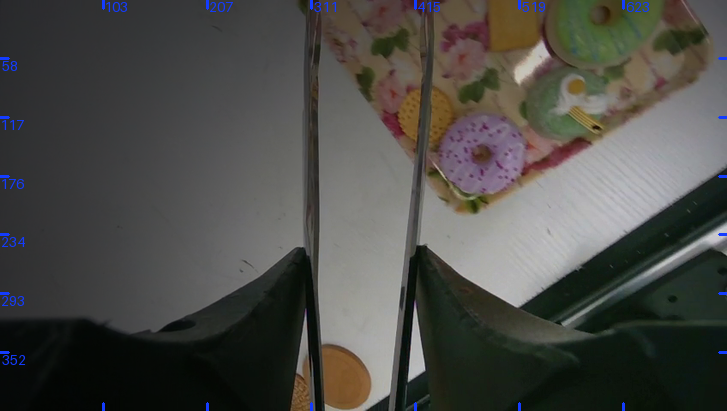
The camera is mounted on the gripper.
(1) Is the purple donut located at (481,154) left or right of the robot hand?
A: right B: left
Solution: A
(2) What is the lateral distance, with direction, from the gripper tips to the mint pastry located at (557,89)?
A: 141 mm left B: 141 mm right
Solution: B
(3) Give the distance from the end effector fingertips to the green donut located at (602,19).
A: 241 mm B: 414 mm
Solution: A
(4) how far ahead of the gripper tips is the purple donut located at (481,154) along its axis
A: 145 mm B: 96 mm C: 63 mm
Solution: A
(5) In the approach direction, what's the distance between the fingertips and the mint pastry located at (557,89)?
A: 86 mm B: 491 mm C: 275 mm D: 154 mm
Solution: D
